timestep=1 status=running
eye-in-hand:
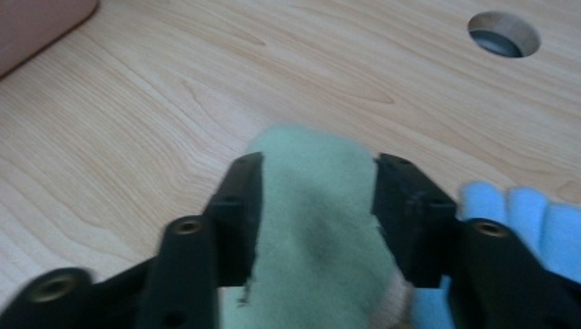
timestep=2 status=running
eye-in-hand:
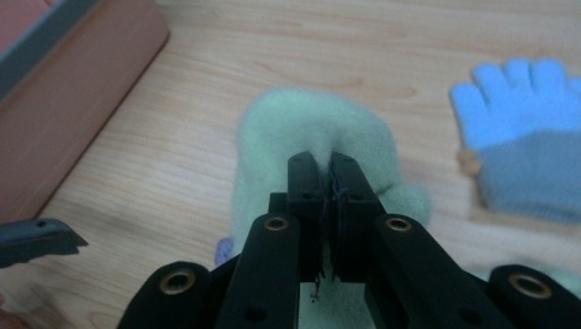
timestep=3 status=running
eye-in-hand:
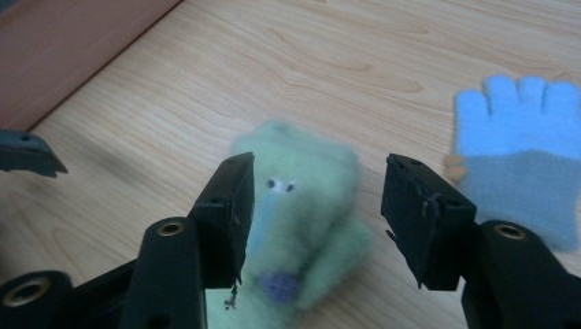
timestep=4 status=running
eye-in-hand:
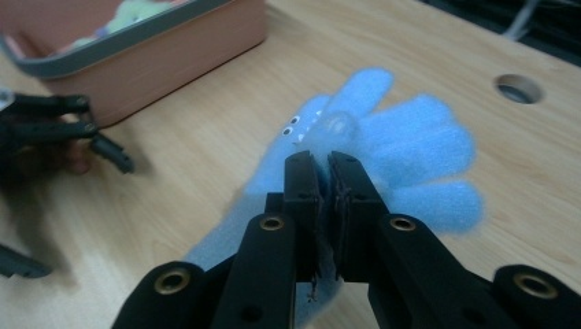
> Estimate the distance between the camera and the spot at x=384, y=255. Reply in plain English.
The depth at the spot at x=384, y=255 is 0.07 meters.
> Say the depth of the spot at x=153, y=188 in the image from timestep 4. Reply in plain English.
The distance from the camera to the spot at x=153, y=188 in the image from timestep 4 comes out to 0.27 meters.
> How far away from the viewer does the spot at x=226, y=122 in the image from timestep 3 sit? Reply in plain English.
Relative to the camera, the spot at x=226, y=122 in the image from timestep 3 sits at a depth of 0.22 meters.
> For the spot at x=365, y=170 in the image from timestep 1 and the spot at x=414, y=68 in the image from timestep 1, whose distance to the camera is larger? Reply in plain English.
Between the spot at x=365, y=170 in the image from timestep 1 and the spot at x=414, y=68 in the image from timestep 1, the object deeper in the scene is the spot at x=414, y=68 in the image from timestep 1.
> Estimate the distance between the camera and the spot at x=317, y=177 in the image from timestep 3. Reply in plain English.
As far as I can tell, the spot at x=317, y=177 in the image from timestep 3 is 0.14 meters from the camera.
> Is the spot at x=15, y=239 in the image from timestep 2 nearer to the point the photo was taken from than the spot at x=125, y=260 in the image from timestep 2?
Yes.
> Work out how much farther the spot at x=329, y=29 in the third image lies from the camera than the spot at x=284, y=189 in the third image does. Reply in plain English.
The range offset of the spot at x=329, y=29 in the third image beyond the spot at x=284, y=189 in the third image is 0.12 meters.
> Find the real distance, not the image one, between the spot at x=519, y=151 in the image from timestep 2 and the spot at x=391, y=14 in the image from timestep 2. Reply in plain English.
The spot at x=391, y=14 in the image from timestep 2 lies at a distance from the spot at x=519, y=151 in the image from timestep 2 of about 0.17 meters.
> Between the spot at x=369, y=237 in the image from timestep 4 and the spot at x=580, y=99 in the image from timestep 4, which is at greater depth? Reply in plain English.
Comparing the spot at x=369, y=237 in the image from timestep 4 with the spot at x=580, y=99 in the image from timestep 4, the object at greater depth is the spot at x=580, y=99 in the image from timestep 4.
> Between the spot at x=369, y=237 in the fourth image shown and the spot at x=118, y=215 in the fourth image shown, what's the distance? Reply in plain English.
As the crow flies, the spot at x=369, y=237 in the fourth image shown to the spot at x=118, y=215 in the fourth image shown is 0.24 meters.
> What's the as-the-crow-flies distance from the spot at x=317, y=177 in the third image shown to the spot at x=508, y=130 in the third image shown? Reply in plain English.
Between the spot at x=317, y=177 in the third image shown and the spot at x=508, y=130 in the third image shown, the distance is 0.14 meters.
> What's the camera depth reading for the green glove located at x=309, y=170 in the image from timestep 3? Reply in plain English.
The z-distance from the camera to the green glove located at x=309, y=170 in the image from timestep 3 is 0.14 meters.
